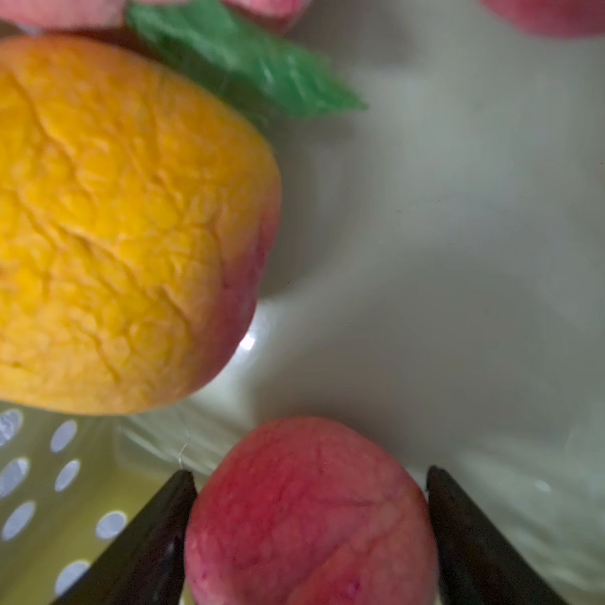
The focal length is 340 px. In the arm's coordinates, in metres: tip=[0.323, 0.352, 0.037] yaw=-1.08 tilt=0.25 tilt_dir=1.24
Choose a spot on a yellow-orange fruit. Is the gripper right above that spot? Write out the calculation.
Yellow-orange fruit: pixel (73, 225)
Where the gripper would land: (322, 443)
Gap right in the image ≈ -0.032 m
Gap up in the image ≈ 0.070 m
Image right, in the arm's axes = (cos(yaw), sin(yaw)) = (cos(-1.08), sin(-1.08)) = (0.471, -0.882)
Image up, in the arm's axes = (-sin(yaw), cos(yaw)) = (0.882, 0.471)
Move = gap right × image right + gap up × image up = -0.032 × (0.471, -0.882) + 0.070 × (0.882, 0.471) = (0.047, 0.061) m
Target = tip + move = (0.323, 0.352) + (0.047, 0.061) = (0.370, 0.413) m
Distance to move = √(0.047² + 0.061²) = 0.077 m
Lined up (within 0.02 m)? 0.077 ≥ 0.02, so no
